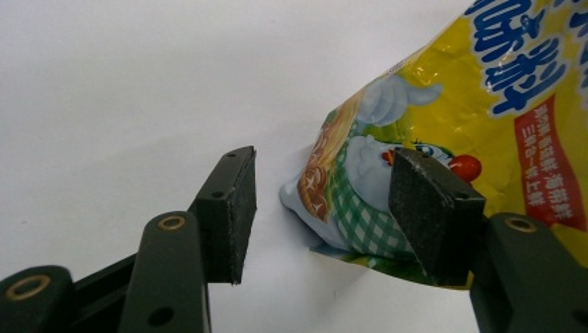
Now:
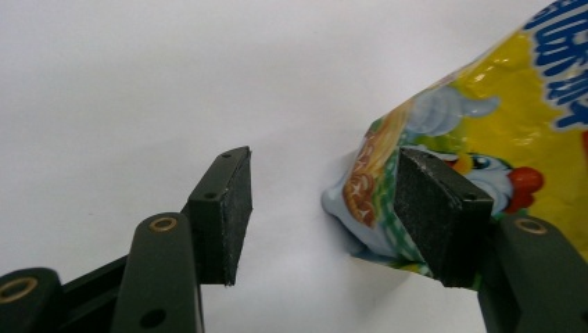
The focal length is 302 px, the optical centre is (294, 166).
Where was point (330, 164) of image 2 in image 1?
[289, 157]
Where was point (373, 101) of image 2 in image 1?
[335, 92]
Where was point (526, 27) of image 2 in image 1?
[466, 12]
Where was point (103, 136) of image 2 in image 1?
[37, 137]
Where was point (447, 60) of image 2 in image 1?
[411, 48]
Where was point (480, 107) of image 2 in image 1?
[424, 95]
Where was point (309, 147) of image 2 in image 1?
[267, 141]
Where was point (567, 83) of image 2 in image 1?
[502, 69]
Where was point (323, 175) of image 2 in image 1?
[282, 169]
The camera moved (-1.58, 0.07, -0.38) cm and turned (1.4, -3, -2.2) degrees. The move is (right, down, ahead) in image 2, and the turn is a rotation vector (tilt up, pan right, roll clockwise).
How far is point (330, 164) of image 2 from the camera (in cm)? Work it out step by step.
Same point in image 1: (289, 157)
Lens distortion: small
With the camera's turn undone = (289, 157) rotated by (-1.4, 3, 2.2) degrees = (305, 164)
Parallax in x = 305 − 330 = -25 px
Pixels from centre = 305 − 294 = 11 px
Depth = (focal length × move right − pixels from centre × move ahead) / parallax = (302 × (-1.58) − 11 × (-0.38)) / (-25) = (-477.16 − (-4.18)) / (-25) = -472.98 / (-25) = 18.9 cm
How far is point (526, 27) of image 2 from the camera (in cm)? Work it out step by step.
Same point in image 1: (466, 12)
Lens distortion: small
With the camera's turn undone = (466, 12) rotated by (-1.4, 3, 2.2) degrees = (491, 24)
Parallax in x = 491 − 526 = -35 px
Pixels from centre = 491 − 294 = 197 px
Depth = (focal length × move right − pixels from centre × move ahead) / parallax = (302 × (-1.58) − 197 × (-0.38)) / (-35) = (-477.16 − (-74.86)) / (-35) = -402.3 / (-35) = 11.5 cm
